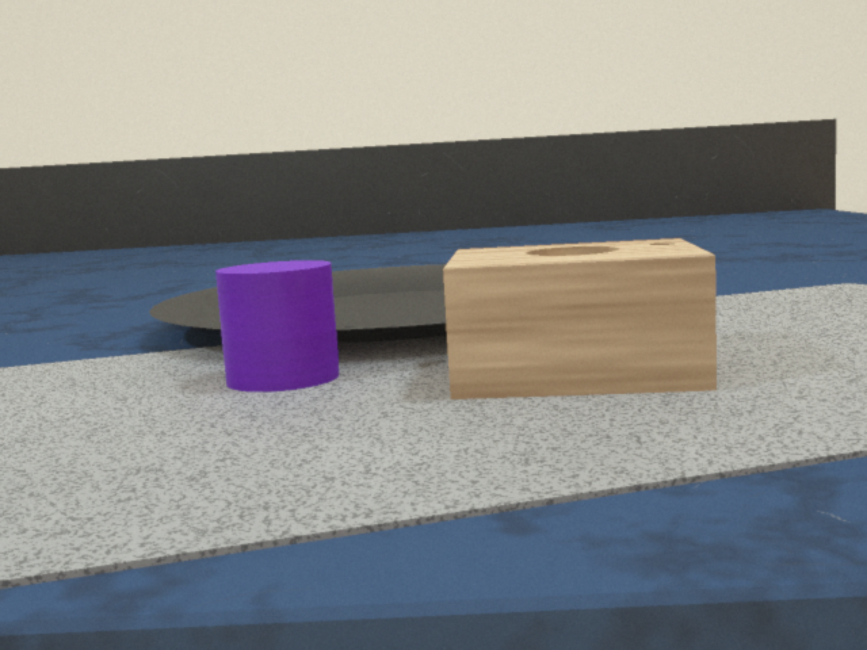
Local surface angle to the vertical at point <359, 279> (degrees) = 80
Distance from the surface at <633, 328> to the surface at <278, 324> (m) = 0.131
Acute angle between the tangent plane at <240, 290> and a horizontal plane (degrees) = 90
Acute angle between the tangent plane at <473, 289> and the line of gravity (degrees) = 0
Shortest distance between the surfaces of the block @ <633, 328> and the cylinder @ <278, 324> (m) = 0.048
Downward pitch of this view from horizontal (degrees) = 9
